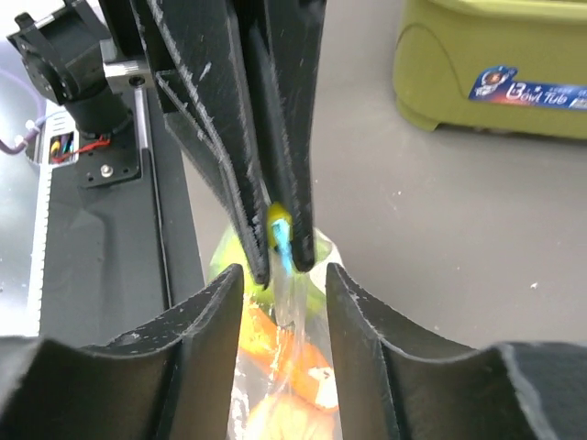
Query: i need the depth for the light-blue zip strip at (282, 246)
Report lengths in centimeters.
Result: 11.3 centimeters
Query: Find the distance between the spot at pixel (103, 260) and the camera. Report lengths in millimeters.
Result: 364 millimeters
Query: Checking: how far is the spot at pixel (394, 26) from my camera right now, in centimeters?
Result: 55.4 centimeters
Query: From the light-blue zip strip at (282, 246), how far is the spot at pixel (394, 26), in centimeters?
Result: 56.4 centimeters
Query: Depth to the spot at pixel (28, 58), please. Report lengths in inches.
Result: 13.2 inches
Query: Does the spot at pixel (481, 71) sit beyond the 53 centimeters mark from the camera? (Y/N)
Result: N
